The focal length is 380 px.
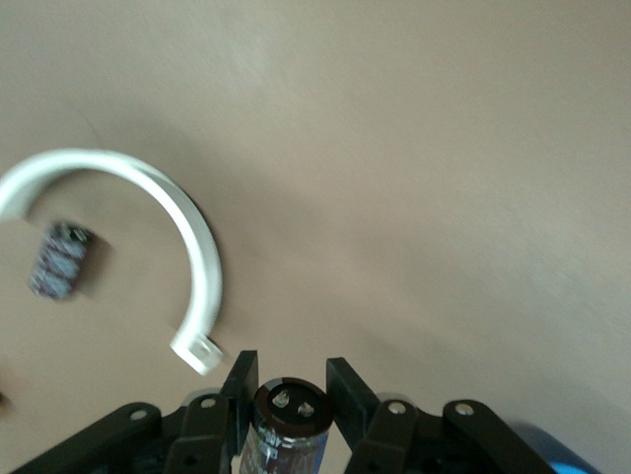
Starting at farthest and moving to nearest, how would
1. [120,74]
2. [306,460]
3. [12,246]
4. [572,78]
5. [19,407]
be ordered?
1. [19,407]
2. [12,246]
3. [120,74]
4. [572,78]
5. [306,460]

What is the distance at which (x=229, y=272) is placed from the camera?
267mm

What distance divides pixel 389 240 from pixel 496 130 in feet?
0.30

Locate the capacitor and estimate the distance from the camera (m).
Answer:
(286, 426), 0.123 m

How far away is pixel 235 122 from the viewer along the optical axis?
244 millimetres

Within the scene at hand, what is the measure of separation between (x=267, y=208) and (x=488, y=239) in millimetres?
144

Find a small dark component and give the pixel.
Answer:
(61, 260)

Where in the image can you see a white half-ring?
(203, 267)

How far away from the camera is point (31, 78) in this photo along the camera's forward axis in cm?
25.2

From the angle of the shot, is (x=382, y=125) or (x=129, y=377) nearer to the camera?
(x=382, y=125)

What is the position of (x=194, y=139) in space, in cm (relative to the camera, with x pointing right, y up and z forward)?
(-8.1, 6.6, 24.9)

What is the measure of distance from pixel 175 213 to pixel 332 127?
0.11 m

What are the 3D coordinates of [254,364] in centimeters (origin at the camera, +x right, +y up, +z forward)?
(-2.6, -5.0, 15.4)

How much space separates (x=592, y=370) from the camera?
0.26m

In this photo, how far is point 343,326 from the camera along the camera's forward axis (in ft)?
0.88

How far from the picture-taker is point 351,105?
0.768 feet

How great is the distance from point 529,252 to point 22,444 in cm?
42.9

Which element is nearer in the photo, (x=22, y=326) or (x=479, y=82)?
(x=479, y=82)

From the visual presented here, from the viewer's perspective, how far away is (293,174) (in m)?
0.25

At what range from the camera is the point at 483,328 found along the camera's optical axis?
0.26 metres
